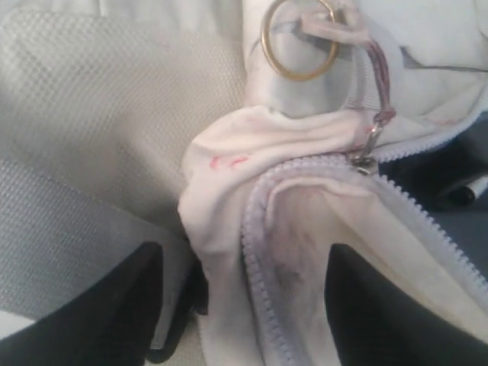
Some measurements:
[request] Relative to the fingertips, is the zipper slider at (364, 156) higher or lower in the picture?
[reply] The zipper slider at (364, 156) is higher in the picture.
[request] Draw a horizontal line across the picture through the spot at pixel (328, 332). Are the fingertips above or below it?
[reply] The fingertips appear above the spot at pixel (328, 332) in the picture.
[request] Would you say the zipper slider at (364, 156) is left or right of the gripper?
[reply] Right, I think.
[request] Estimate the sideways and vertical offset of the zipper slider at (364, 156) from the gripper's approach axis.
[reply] It's 4.2 cm right and 2.8 cm up.
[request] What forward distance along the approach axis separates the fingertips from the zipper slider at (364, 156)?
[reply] 2.5 cm or so.
